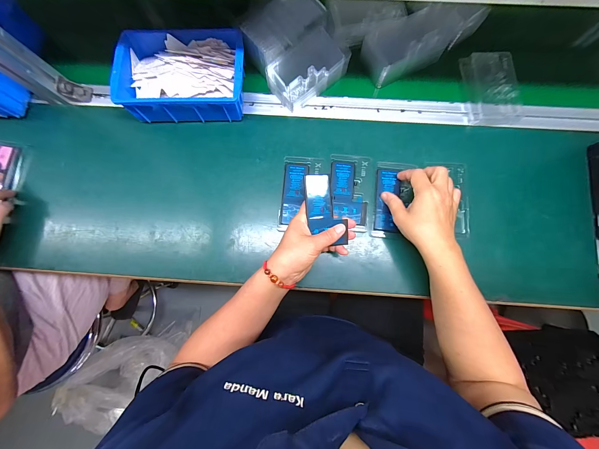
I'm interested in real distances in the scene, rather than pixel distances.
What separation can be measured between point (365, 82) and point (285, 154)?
0.678 feet

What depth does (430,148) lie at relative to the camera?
0.447 metres

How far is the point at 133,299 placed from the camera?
36.75 inches

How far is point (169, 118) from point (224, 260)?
263 millimetres

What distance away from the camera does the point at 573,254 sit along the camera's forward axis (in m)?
0.419

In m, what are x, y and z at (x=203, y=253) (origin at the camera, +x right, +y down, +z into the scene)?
(-0.159, 0.048, 0.426)

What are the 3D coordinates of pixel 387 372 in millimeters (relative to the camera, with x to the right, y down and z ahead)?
(91, 153, 265)

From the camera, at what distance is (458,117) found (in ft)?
1.484

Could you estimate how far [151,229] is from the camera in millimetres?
434

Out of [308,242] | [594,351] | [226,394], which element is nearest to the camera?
[226,394]

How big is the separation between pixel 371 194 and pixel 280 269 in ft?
0.667

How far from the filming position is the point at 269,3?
0.415 m

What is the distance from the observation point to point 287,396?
0.231m

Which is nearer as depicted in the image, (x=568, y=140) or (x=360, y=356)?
(x=360, y=356)

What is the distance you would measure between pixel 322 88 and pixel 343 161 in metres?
0.145

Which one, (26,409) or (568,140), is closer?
(568,140)

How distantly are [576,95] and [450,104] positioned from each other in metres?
0.564

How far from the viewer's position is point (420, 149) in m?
0.447

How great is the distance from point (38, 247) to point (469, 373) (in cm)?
72.2

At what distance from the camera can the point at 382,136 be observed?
1.474 ft

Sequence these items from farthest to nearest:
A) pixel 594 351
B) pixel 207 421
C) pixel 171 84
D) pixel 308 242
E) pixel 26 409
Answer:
1. pixel 26 409
2. pixel 594 351
3. pixel 171 84
4. pixel 308 242
5. pixel 207 421

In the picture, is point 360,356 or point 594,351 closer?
point 360,356

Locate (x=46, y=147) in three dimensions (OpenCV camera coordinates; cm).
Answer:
(-45.3, -13.7, 46.0)
